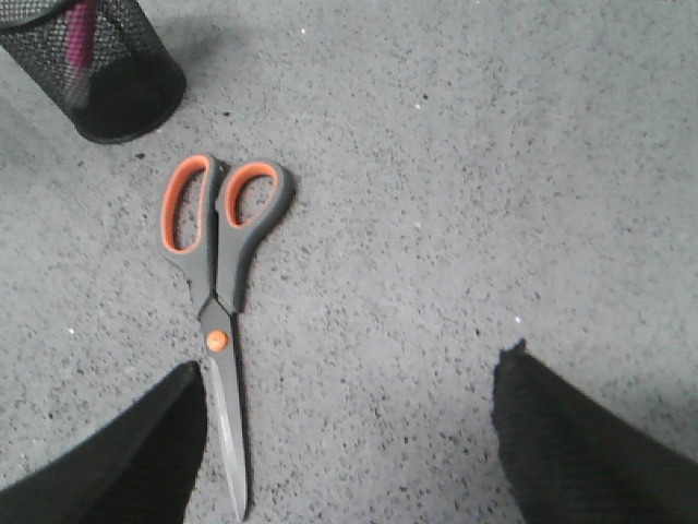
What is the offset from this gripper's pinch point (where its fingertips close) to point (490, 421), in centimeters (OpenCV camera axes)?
(5.8, 4.1, 11.3)

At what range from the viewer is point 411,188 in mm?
297

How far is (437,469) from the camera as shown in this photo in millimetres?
225

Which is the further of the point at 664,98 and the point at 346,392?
the point at 664,98

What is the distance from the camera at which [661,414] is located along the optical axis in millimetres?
219

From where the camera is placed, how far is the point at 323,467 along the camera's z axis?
9.23 inches

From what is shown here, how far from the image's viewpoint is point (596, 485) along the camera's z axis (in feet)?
0.241

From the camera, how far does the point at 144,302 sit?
294 millimetres

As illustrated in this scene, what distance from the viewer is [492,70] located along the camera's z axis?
32.9cm

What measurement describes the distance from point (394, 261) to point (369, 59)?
6.07 inches

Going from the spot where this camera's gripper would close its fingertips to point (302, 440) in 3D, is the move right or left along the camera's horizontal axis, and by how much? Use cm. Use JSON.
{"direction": "left", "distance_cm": 2.3}

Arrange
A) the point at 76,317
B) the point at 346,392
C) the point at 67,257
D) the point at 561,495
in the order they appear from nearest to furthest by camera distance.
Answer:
the point at 561,495 → the point at 346,392 → the point at 76,317 → the point at 67,257

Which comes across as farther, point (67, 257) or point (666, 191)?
point (67, 257)

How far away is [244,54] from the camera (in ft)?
1.255

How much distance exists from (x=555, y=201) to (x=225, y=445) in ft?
0.659

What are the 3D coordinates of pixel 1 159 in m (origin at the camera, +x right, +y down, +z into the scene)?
(-0.242, -0.063, 0.371)

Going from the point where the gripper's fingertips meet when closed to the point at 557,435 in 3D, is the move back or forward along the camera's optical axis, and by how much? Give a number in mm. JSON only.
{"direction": "back", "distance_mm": 32}

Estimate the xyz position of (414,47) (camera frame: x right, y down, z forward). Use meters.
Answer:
(0.041, -0.133, 0.352)

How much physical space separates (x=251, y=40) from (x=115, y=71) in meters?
0.101

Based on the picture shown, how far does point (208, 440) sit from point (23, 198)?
0.311 m

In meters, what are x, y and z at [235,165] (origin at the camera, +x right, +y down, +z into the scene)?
(-0.073, -0.053, 0.332)

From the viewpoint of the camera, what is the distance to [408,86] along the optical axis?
1.102ft

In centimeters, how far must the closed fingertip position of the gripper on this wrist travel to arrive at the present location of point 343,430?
13.3

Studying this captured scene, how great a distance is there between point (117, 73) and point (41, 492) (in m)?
0.317

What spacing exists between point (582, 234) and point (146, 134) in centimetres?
27.7

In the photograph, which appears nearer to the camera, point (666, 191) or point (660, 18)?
point (666, 191)

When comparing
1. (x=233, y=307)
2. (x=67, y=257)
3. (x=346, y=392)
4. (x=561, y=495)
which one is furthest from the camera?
(x=67, y=257)
